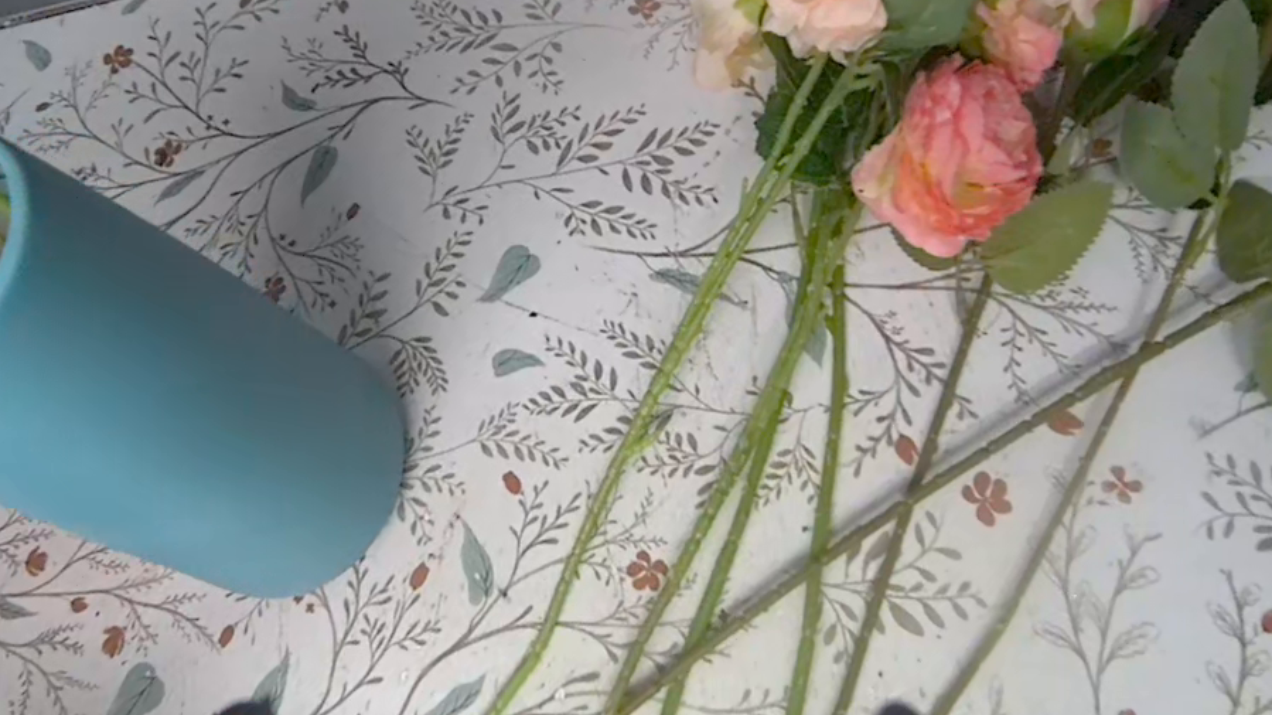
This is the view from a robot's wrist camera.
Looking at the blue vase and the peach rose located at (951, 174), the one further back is the peach rose.
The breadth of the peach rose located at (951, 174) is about 7.1 cm.
